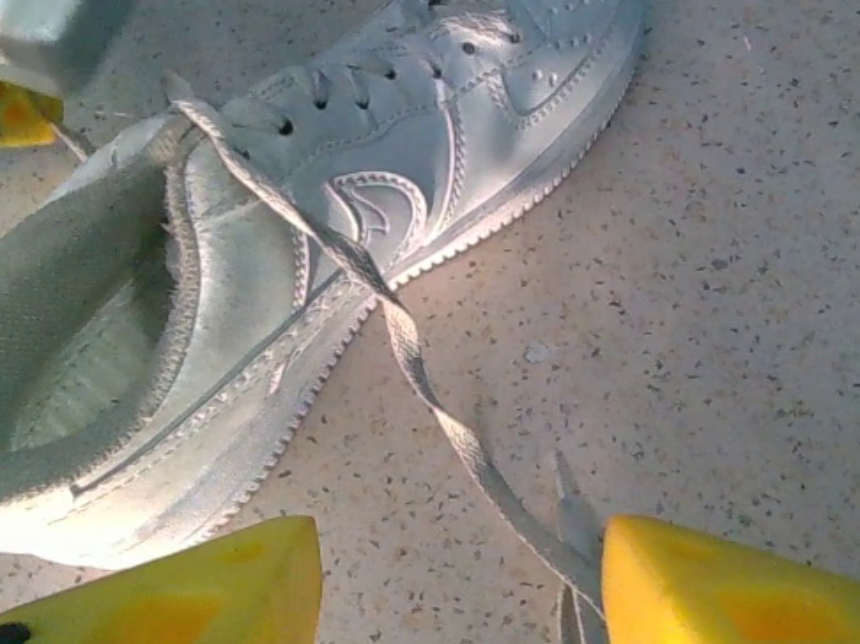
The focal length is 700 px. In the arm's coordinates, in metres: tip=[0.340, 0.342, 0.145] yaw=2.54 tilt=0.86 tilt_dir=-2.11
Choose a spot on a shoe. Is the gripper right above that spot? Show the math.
Shoe: pixel (96, 393)
Going straight down, the gripper lands at: (493, 568)
Error right in the picture ≈ -0.094 m
Error up in the picture ≈ 0.040 m
Picture right, in the arm's axes = (cos(yaw), sin(yaw)) = (cos(2.54), sin(2.54)) = (-0.824, 0.566)
Picture up, in the arm's axes = (-sin(yaw), cos(yaw)) = (-0.566, -0.824)
Move = error right * picture right + error up * picture up = -0.094 * (-0.824, 0.566) + 0.040 * (-0.566, -0.824) = (0.055, -0.086) m
Goal = tip + move = (0.340, 0.342) + (0.055, -0.086) = (0.395, 0.256) m
Length of the move = sqrt(0.055^2 + (-0.086)^2) = 0.102 m
Lined up (within 0.02 m)? 0.102 >= 0.02, so no
